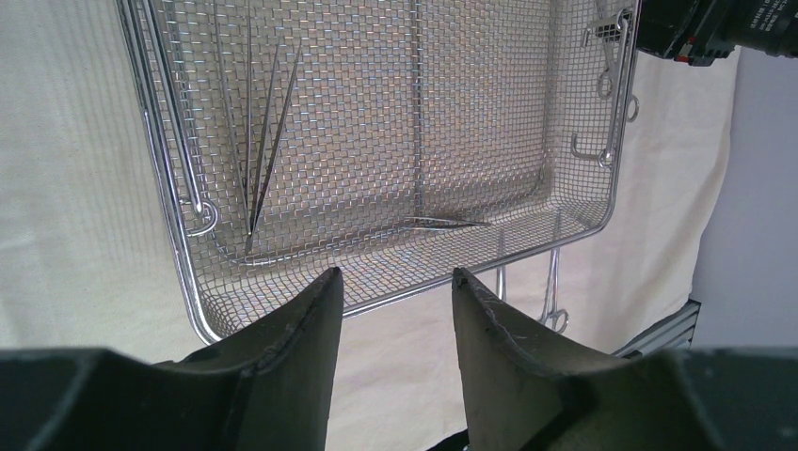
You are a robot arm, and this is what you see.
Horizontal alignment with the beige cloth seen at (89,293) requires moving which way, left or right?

left

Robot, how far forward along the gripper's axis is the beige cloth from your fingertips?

about 2.8 centimeters

